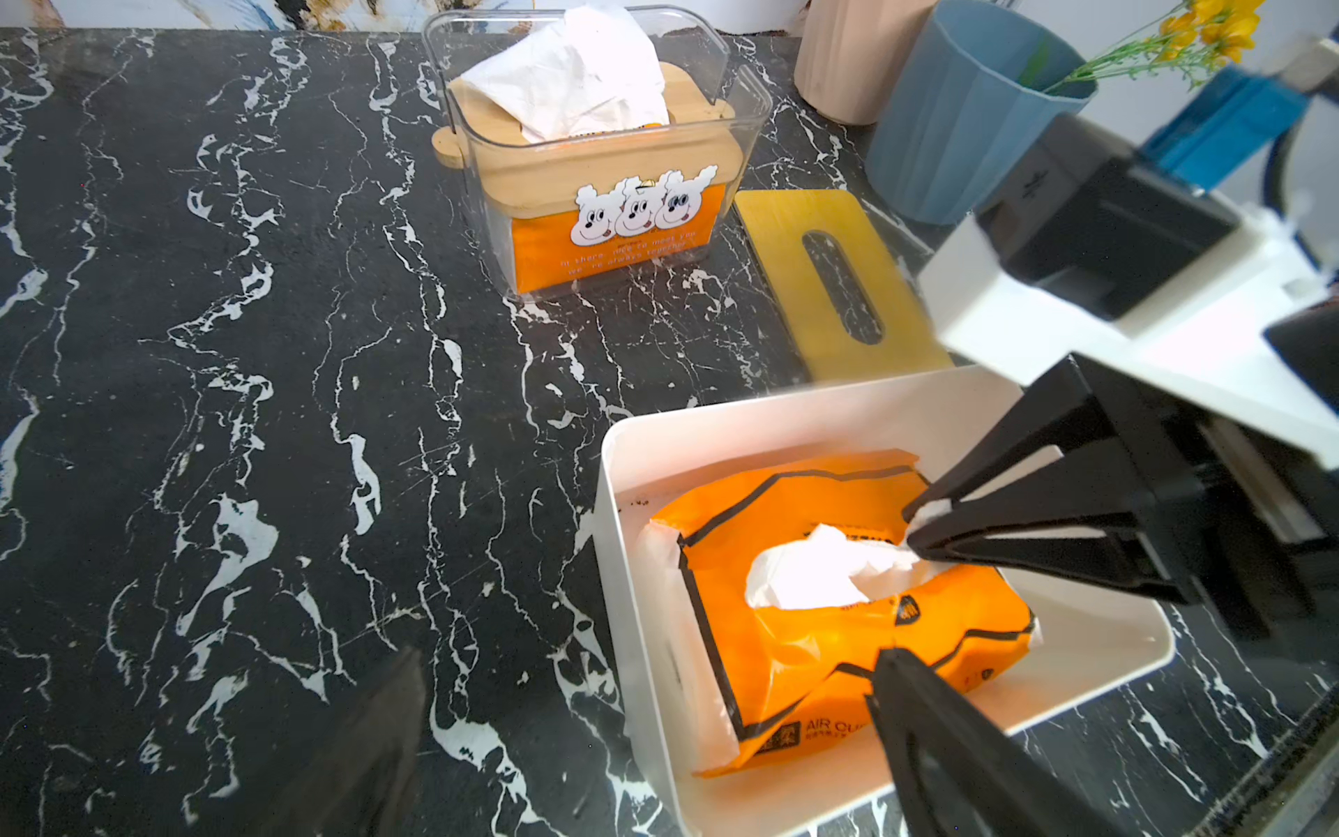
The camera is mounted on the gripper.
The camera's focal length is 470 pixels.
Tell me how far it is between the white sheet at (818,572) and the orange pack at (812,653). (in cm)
Roughly 2.4 centimetres
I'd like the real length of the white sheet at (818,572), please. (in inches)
Roughly 2.5 inches
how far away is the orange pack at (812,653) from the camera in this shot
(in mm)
Roughly 157 millimetres
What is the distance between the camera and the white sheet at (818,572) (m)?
Roughly 0.165 metres
